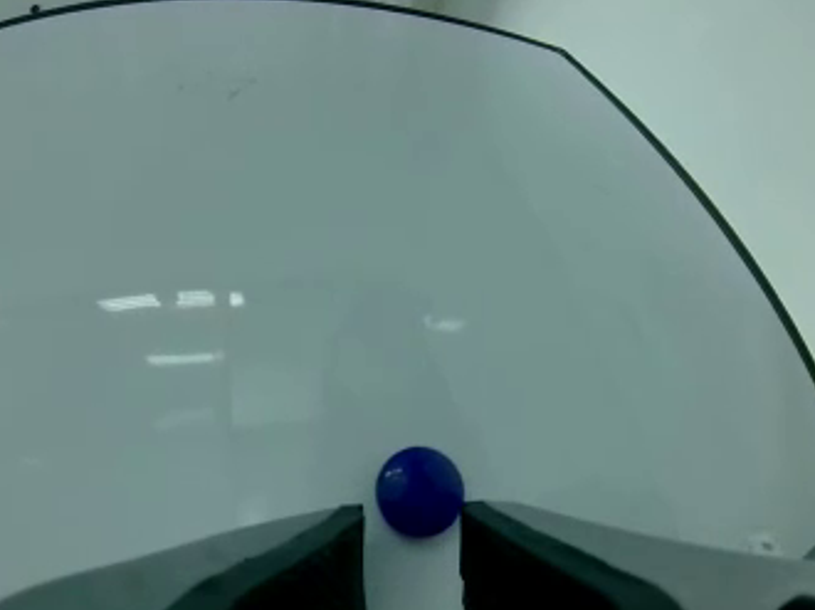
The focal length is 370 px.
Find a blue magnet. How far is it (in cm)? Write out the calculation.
Position in the image: (421, 495)
Edges: (419, 448), (419, 539)
Span in pixels = 539 - 448 = 91 px
Physical span ≈ 3.0 cm
Depth = focal length · physical span / span in pixels = 370 · 3.0 / 91 = 12.2 cm
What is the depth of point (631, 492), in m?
0.138
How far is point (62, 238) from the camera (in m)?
0.135
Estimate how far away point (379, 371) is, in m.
0.141
